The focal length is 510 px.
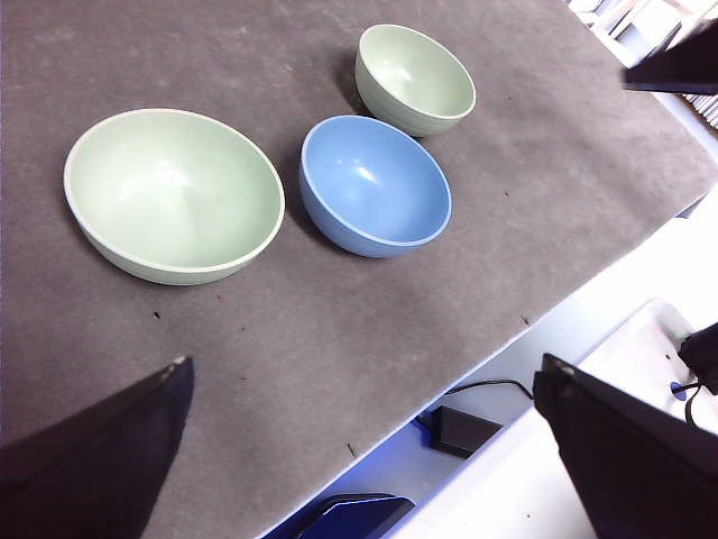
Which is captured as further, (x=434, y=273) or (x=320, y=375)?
(x=434, y=273)

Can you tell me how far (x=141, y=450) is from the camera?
0.090 metres

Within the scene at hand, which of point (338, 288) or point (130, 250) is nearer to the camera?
point (130, 250)

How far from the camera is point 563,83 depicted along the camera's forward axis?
2.635 ft

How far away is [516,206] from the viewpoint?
58.2 centimetres

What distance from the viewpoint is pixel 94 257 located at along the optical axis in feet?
1.156

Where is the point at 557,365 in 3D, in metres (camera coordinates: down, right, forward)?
(0.019, 0.039, 0.104)

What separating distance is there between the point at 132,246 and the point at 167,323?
61 millimetres

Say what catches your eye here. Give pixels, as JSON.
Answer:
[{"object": "small black box", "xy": [459, 431]}, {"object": "blue glow", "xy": [353, 518]}, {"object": "black cable", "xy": [490, 382]}]

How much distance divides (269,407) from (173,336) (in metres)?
0.081

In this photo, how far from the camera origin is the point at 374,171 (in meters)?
0.488

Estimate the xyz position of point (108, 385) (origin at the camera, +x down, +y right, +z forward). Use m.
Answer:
(0.070, -0.157, 0.312)

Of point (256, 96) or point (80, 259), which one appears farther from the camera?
point (256, 96)

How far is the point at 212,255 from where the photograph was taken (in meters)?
0.373

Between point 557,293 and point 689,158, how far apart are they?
1.656 ft

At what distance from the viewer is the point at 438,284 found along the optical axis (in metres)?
0.468

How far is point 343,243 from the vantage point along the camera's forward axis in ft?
1.350
